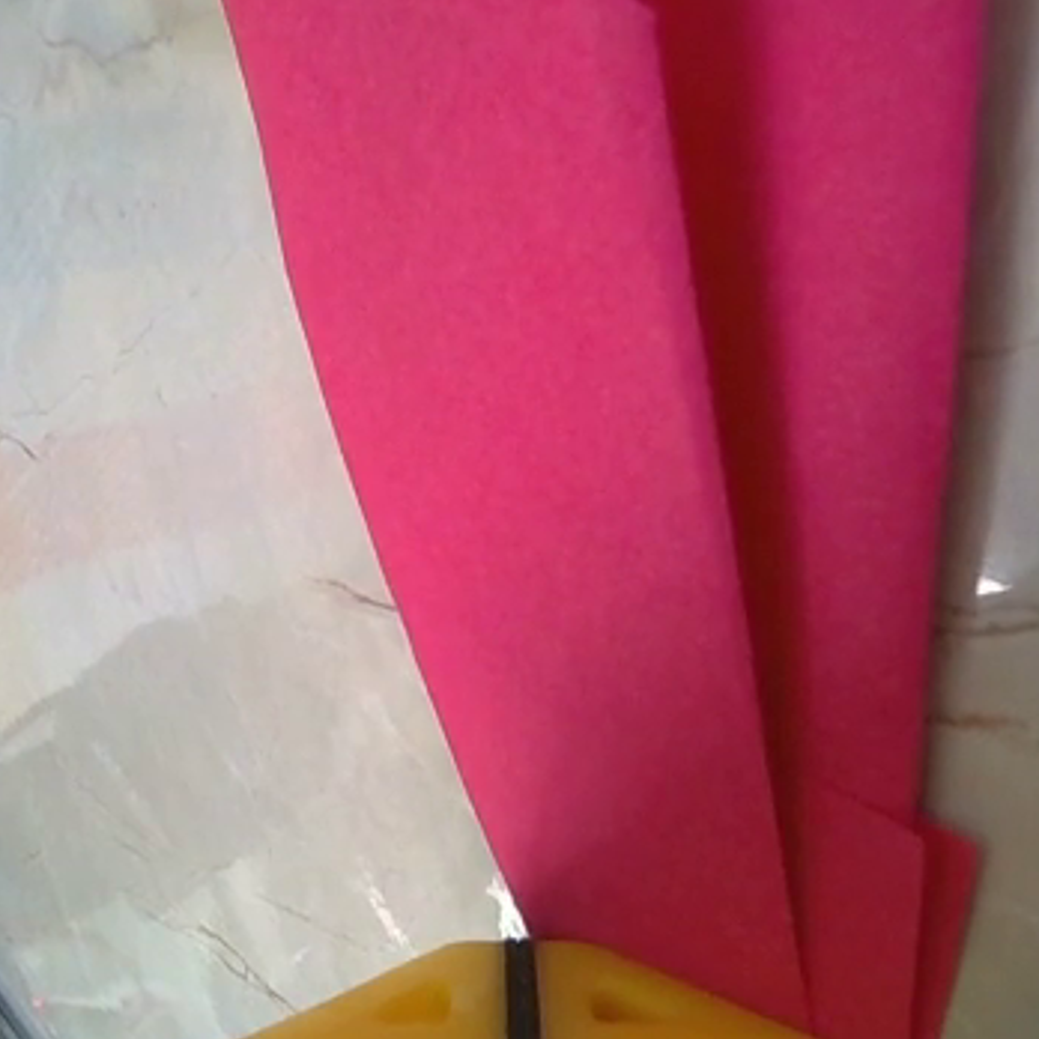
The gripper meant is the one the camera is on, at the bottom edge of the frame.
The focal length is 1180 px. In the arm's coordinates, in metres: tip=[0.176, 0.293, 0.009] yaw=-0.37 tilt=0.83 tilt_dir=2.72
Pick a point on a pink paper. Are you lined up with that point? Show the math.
Pink paper: at (732, 294)
Where the gripper would land, going straight down: (557, 986)
Error right in the picture ≈ 0.016 m
Error up in the picture ≈ 0.059 m
Picture right, in the arm's axes = (cos(yaw), sin(yaw)) = (cos(-0.37), sin(-0.37)) = (0.932, -0.362)
Picture up, in the arm's axes = (-sin(yaw), cos(yaw)) = (0.362, 0.932)
Move = error right × picture right + error up × picture up = 0.016 × (0.932, -0.362) + 0.059 × (0.362, 0.932) = (0.036, 0.049) m
New position = tip + move = (0.176, 0.293) + (0.036, 0.049) = (0.212, 0.342) m
Distance to move = √(0.036² + 0.049²) = 0.061 m
Lined up (within 0.02 m)? 0.061 ≥ 0.02, so no
